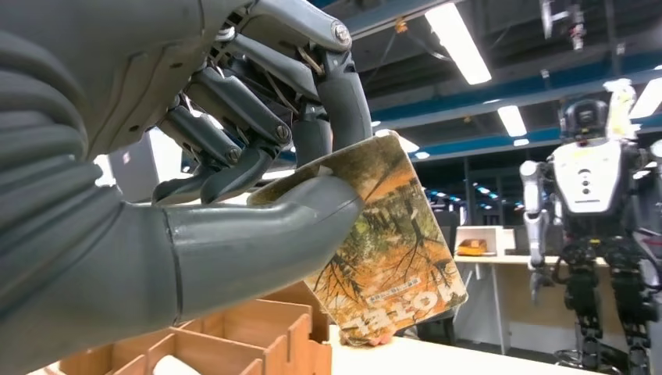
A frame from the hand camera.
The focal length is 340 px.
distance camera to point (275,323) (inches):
10
